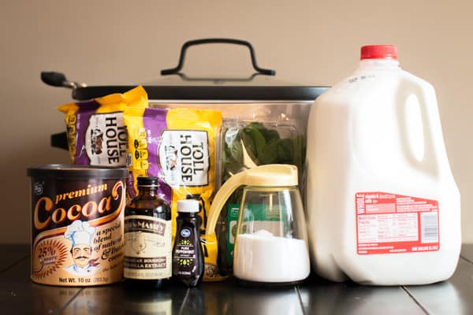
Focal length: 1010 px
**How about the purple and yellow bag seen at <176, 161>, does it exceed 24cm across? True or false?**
false

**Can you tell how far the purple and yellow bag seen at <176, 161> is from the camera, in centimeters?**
114cm or so.

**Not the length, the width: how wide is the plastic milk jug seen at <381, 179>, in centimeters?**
My estimate is 15cm.

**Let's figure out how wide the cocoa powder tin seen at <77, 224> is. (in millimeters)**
Around 95mm, I'd say.

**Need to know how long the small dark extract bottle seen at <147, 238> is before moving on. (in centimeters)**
I'd put the small dark extract bottle seen at <147, 238> at 12cm.

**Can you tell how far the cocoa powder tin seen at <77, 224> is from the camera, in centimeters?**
That's 107cm.

